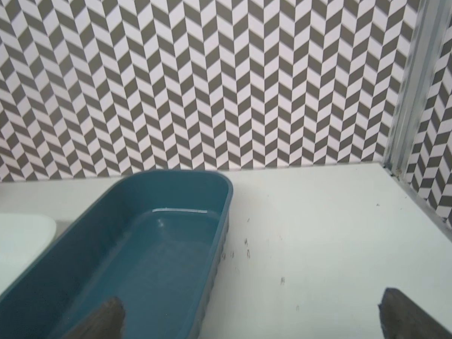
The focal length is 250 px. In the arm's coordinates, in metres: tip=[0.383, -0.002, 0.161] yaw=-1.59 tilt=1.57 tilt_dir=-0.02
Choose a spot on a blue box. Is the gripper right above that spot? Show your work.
Blue box: at (130, 260)
Spot straight below the gripper: below the picture
Offset right in the picture ≈ -0.125 m
Offset up in the picture ≈ 0.151 m
Picture right, in the arm's axes = (cos(yaw), sin(yaw)) = (cos(-1.59), sin(-1.59)) = (-0.019, -1.000)
Picture up, in the arm's axes = (-sin(yaw), cos(yaw)) = (1.000, -0.019)
Move = offset right · picture right + offset up · picture up = -0.125 · (-0.019, -1.000) + 0.151 · (1.000, -0.019) = (0.153, 0.122) m
Target = tip + move = (0.383, -0.002) + (0.153, 0.122) = (0.536, 0.120) m
Length of the move = √(0.153² + 0.122²) = 0.196 m
Lined up (within 0.02 m)? 0.196 ≥ 0.02, so no
